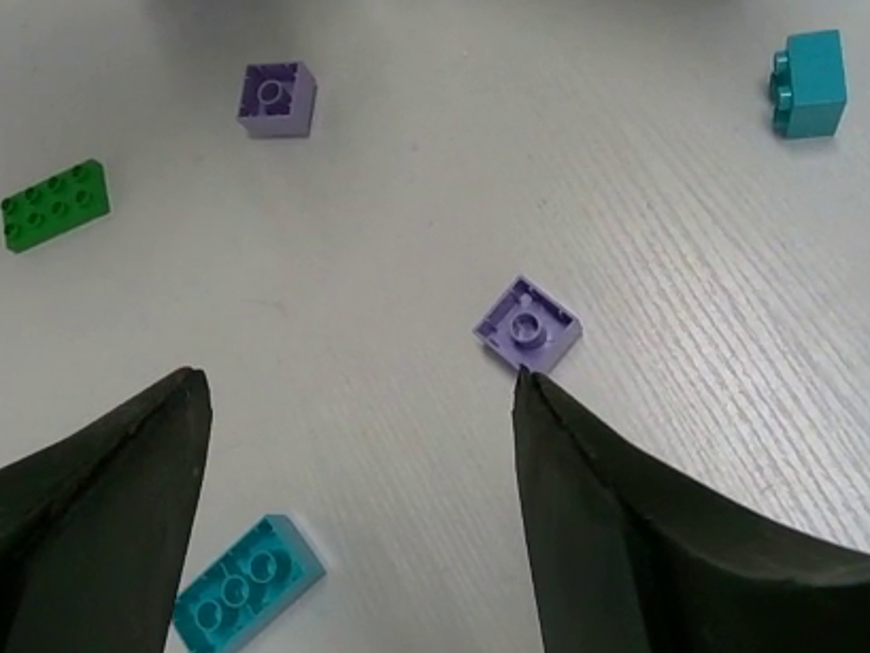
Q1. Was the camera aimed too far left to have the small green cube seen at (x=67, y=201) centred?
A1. No.

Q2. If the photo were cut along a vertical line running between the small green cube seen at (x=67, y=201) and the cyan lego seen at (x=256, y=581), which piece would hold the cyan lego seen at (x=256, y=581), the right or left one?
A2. Right.

